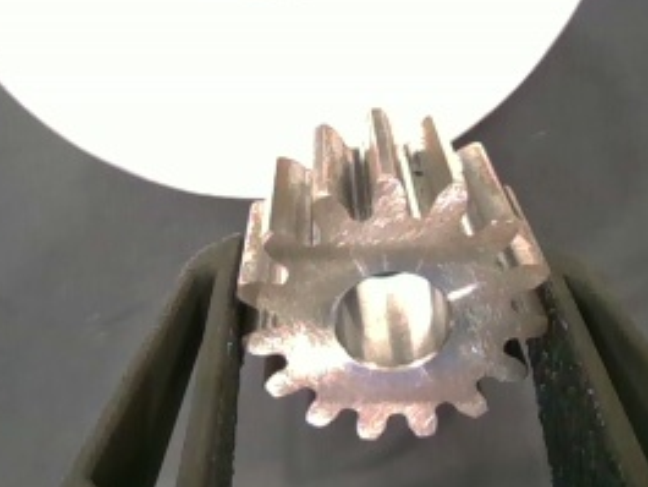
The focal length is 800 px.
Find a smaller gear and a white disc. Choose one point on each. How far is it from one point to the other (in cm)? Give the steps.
Smaller gear: pixel (385, 302), depth ≈ 11.3 cm
White disc: pixel (23, 25), depth ≈ 15.8 cm
Difference across the image ≈ 8.7 cm
Depth difference = 15.8 - 11.3 = 4.5 cm
Distance = sqrt(difference across the image^2 + depth difference^2) = sqrt(8.7^2 + 4.5^2) = 9.8 cm
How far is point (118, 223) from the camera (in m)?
0.187
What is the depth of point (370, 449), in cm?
22.6
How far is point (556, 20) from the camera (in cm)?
16.6
